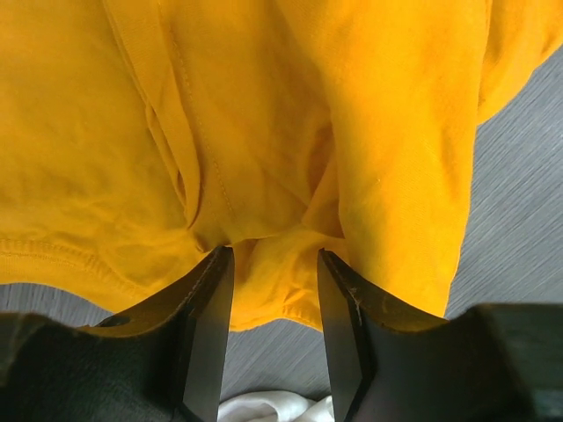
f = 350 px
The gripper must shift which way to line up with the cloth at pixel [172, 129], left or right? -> left
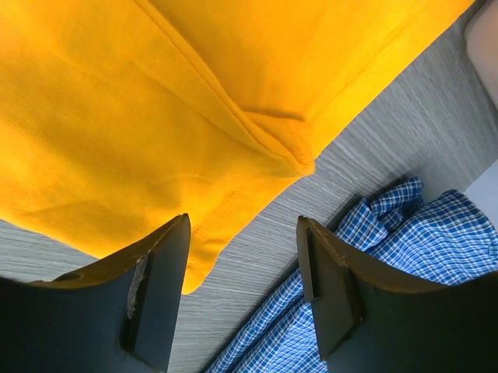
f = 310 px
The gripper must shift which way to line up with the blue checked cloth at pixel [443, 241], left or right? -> right
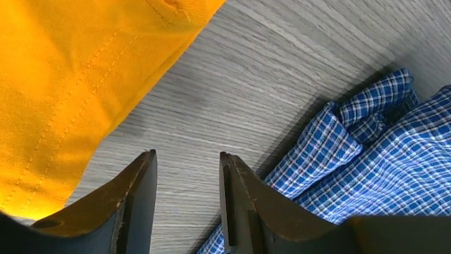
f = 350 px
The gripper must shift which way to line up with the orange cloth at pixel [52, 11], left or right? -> left
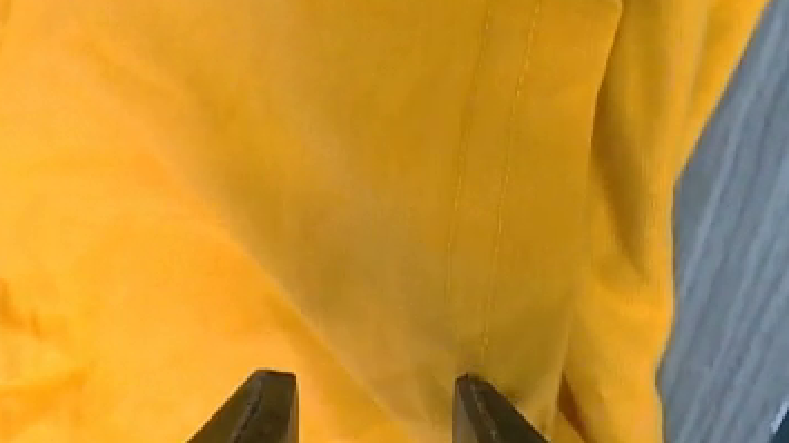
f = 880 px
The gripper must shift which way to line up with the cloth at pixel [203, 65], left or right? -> left
